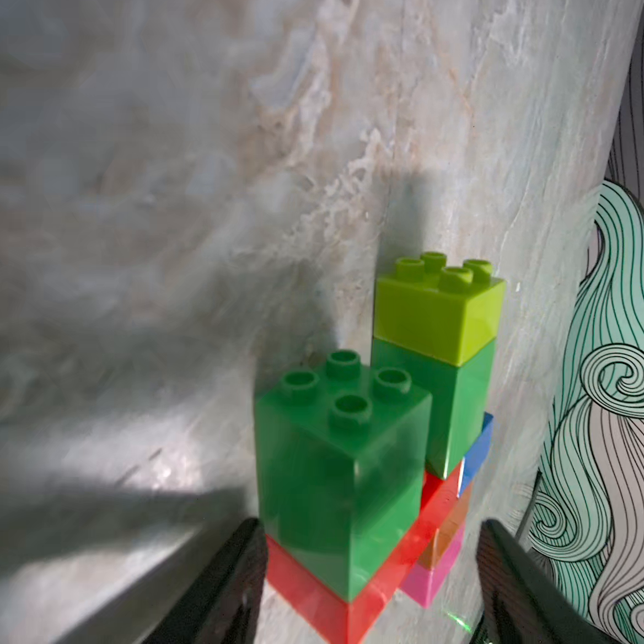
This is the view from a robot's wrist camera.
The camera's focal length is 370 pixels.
Find the left/right offset of the dark green brick located at [335, 468] relative to the tips of the gripper. (Unit: mm)
Answer:
Left: 8 millimeters
Find the left/right offset of the red brick located at [335, 604] relative to the tips of the gripper. (Unit: mm)
Answer:
Left: 9 millimeters
What's the distance to the dark green brick located at [335, 468] from the camera position? (Unit: mm)
Answer:
78 millimeters
